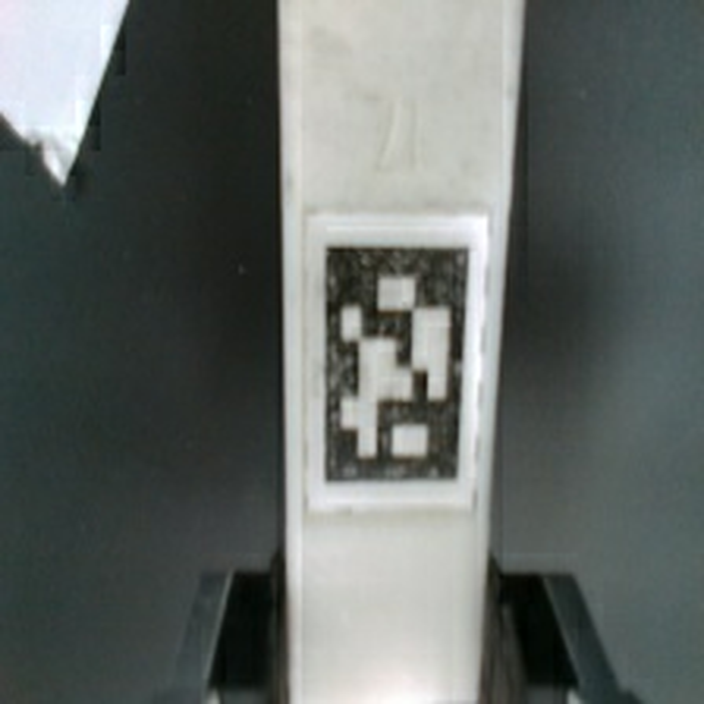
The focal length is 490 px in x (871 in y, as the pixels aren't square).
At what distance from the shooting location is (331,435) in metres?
0.065

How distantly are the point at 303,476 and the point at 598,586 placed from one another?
0.084m

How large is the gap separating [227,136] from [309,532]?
0.047m

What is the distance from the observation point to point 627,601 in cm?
11.8

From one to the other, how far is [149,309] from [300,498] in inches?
1.86

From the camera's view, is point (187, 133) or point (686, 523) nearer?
point (187, 133)

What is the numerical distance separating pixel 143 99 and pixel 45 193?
2.1 centimetres

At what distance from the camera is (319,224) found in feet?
0.199

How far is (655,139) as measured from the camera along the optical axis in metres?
0.099

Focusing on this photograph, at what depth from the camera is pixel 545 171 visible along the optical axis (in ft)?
0.323

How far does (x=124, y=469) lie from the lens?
102 mm

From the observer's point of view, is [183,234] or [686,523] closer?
[183,234]

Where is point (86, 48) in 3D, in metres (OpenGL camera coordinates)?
(-0.048, 0.029, -0.088)

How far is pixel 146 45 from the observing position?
0.088 meters

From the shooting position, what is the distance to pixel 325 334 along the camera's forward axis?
0.063m

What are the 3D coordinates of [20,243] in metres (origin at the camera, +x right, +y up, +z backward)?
(-0.062, 0.011, -0.092)

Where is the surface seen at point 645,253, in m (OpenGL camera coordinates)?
(0.060, 0.011, -0.103)

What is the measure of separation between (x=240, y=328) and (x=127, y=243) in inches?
0.89

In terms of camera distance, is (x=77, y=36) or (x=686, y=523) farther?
(x=686, y=523)

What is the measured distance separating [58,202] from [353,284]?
0.063 meters

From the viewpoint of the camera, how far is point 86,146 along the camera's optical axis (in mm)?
90
